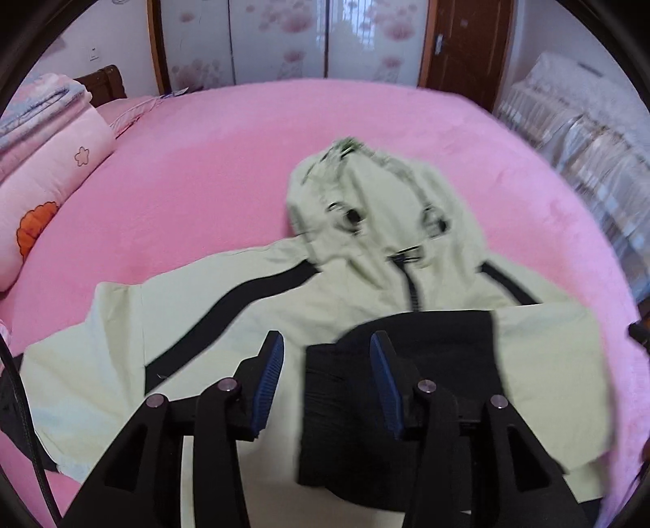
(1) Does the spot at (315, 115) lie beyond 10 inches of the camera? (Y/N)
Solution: Y.
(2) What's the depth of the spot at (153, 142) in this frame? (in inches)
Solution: 22.0 inches.
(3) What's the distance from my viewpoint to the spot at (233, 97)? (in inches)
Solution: 30.6 inches.
